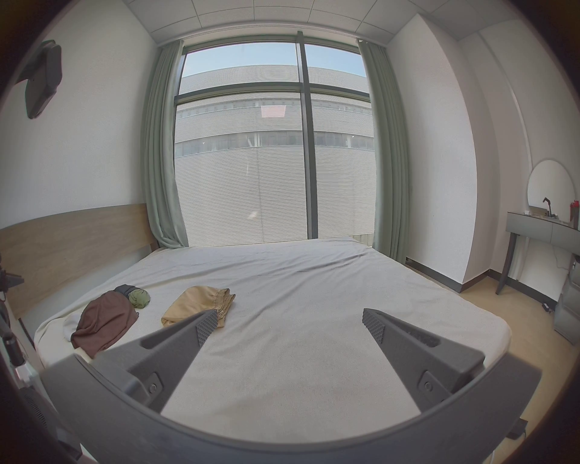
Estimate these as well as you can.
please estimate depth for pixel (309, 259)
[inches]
40.2 inches.
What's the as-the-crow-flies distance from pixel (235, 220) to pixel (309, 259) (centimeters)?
88.9 centimeters.
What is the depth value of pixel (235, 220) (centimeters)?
152.0 centimeters.
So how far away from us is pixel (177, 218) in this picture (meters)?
1.320 meters.
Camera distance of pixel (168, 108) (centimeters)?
103.7 centimeters.
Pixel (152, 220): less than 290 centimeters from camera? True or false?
True.
